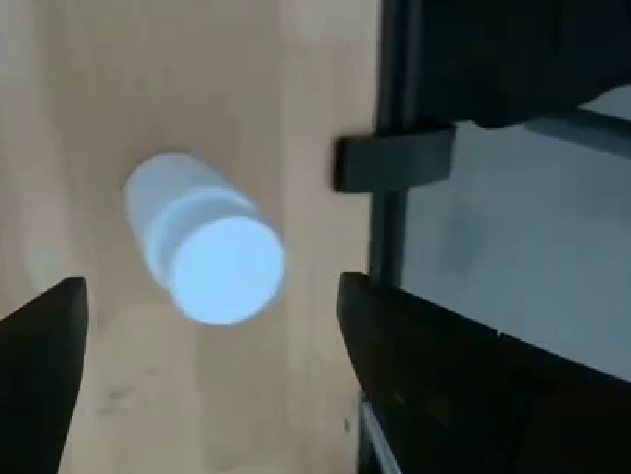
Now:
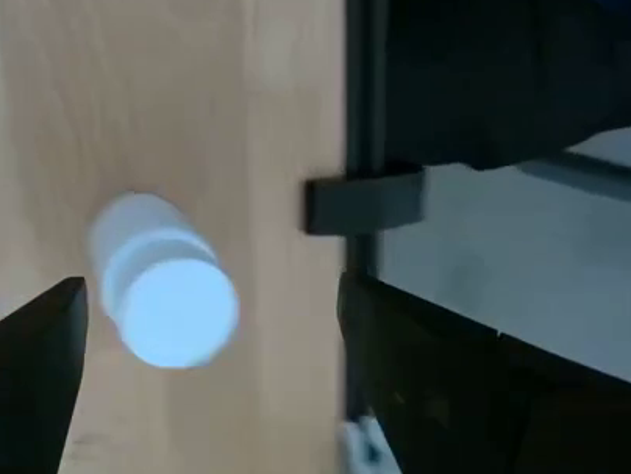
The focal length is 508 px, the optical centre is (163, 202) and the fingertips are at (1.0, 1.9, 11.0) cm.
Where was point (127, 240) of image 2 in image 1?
[168, 200]
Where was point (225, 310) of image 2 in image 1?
[274, 268]
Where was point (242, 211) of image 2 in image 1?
[274, 169]
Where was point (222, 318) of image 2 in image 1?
[271, 276]
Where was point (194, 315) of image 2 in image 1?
[243, 272]
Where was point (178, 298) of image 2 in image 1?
[227, 257]
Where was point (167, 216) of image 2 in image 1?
[204, 175]
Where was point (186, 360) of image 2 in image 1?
[233, 317]
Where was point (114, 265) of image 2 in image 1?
[158, 225]
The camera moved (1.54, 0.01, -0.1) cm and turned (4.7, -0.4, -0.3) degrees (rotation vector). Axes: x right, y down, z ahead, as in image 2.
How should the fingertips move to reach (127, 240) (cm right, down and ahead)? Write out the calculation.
Match in image 1: (168, 200)
Lens distortion: small
With the camera's turn undone = (168, 200) rotated by (-4.7, 0.4, 0.3) degrees = (171, 242)
Parallax in x = 171 - 127 = 44 px
Pixels from centre = 171 - 163 = 8 px
Depth = (focal length * move right - pixels from centre * move ahead) / parallax = (508 * 1.54 - 8 * (-0.1)) / 44 = (782.32 - (-0.8)) / 44 = 783.12 / 44 = 17.8 cm
Right of the camera = (x - centre x) * depth / focal length = (127 - 163) * 17.8 / 508 = -1.3 cm
Down from the camera = (y - centre y) * depth / focal length = (240 - 202) * 17.8 / 508 = 1.3 cm
Offset = (right, down, depth) - fingertips = (-1.3, 1.3, 17.8) - (1.0, 1.9, 11.0) = (-2.3, -0.6, 6.8) cm
Would the fingertips close on that exact spot? no
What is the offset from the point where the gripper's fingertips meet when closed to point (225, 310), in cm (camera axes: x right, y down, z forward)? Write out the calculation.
Match in image 1: (274, 268)
Lens distortion: small
With the camera's turn undone = (274, 268) rotated by (-4.7, 0.4, 0.3) degrees = (279, 312)
Parallax in x = 279 - 225 = 54 px
Pixels from centre = 279 - 163 = 116 px
Depth = (focal length * move right - pixels from centre * move ahead) / parallax = (508 * 1.54 - 116 * (-0.1)) / 54 = (782.32 - (-11.6)) / 54 = 793.92 / 54 = 14.7 cm
Right of the camera = (x - centre x) * depth / focal length = (225 - 163) * 14.7 / 508 = 1.8 cm
Down from the camera = (y - centre y) * depth / focal length = (310 - 202) * 14.7 / 508 = 3.1 cm
Offset = (right, down, depth) - fingertips = (1.8, 3.1, 14.7) - (1.0, 1.9, 11.0) = (0.8, 1.2, 3.7) cm
Would the fingertips close on that exact spot? no
